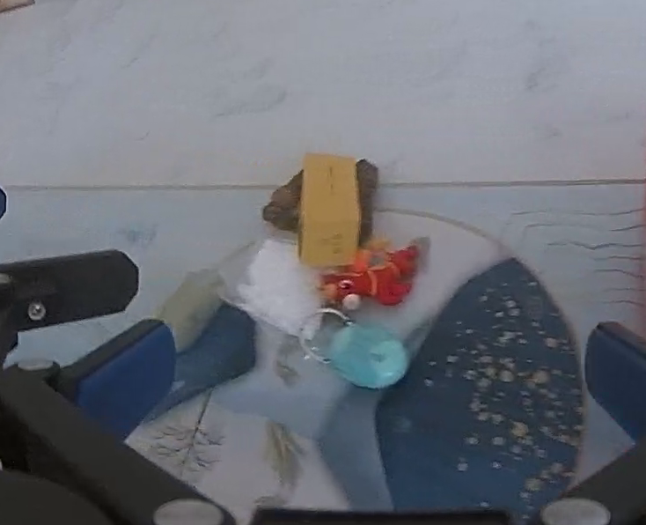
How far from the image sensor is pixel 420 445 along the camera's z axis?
307 millimetres

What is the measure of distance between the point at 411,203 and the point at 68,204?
27.2cm

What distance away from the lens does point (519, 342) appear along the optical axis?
1.061 feet

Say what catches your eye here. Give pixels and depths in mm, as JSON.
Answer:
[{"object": "red-orange trinket", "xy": [376, 274], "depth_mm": 356}, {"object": "teal round keychain", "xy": [366, 358], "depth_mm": 321}, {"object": "white marble table", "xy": [443, 33], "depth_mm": 483}, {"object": "yellow block", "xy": [328, 219], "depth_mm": 345}]

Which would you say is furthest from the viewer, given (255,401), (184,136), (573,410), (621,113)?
(184,136)

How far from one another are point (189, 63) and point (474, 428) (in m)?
0.407

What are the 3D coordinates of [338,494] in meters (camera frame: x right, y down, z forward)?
(0.006, 0.112, 0.304)

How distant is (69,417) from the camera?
7.8 centimetres

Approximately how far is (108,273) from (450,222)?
23.4 cm

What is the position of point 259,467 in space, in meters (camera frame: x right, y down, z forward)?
(-0.034, 0.105, 0.324)

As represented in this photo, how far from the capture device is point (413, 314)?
1.154 feet

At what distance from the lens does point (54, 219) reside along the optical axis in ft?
1.592

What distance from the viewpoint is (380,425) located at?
320 mm

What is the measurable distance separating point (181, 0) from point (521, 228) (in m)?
0.454

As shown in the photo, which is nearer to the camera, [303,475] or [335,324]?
[303,475]

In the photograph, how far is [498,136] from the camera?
1.337ft

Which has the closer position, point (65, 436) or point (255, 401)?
point (65, 436)

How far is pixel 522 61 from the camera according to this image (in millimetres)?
442
